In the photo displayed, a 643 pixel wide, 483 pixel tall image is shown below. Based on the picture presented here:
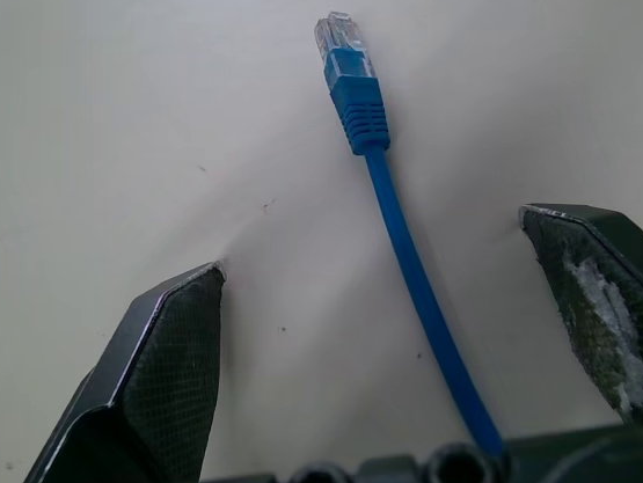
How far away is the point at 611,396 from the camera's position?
0.072 m

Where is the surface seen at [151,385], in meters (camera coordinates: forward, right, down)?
(0.068, -0.025, 0.021)

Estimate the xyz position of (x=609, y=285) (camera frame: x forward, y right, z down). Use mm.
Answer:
(69, 44, 7)

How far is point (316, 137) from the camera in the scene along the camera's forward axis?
0.386 ft

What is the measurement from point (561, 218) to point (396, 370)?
0.146 feet

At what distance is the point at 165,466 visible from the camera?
0.222 feet

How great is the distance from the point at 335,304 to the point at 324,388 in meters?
0.018

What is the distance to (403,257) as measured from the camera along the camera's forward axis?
3.97 inches

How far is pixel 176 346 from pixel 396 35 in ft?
0.325

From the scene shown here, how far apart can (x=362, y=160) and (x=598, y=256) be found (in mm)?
59

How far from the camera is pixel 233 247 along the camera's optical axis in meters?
0.111

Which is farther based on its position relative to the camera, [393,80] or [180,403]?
[393,80]

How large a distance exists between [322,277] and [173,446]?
0.158 ft

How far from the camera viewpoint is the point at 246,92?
12.5 cm

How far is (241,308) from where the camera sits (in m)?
0.106

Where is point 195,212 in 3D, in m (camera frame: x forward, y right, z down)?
(0.115, -0.032, -0.007)

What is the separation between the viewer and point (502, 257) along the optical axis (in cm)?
10.1

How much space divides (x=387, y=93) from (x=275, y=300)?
6.1cm

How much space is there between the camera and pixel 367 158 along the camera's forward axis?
10.8cm

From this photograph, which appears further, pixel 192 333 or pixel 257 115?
pixel 257 115

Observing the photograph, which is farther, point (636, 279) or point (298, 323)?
point (298, 323)
